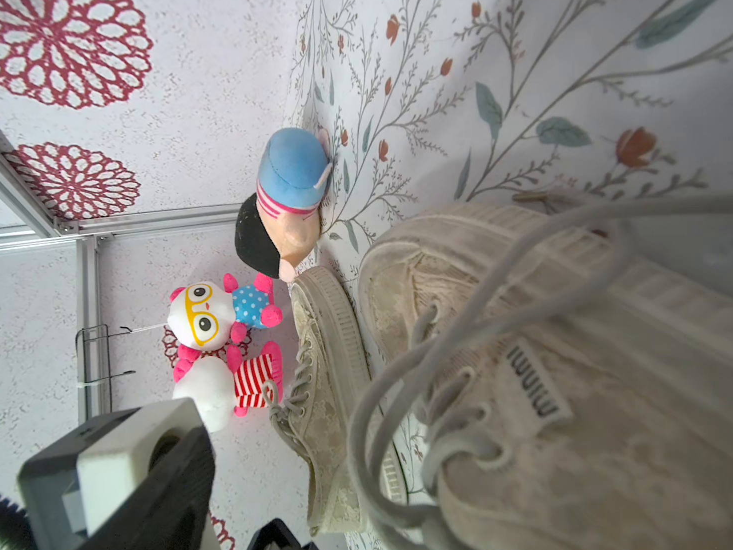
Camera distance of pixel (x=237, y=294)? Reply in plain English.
Pixel (x=237, y=294) is at a depth of 62.8 cm.

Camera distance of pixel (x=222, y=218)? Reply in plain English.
Pixel (x=222, y=218) is at a depth of 72.3 cm.

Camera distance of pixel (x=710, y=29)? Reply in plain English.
Pixel (x=710, y=29) is at a depth of 10.0 cm.

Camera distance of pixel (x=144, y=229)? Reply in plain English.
Pixel (x=144, y=229) is at a depth of 65.4 cm.

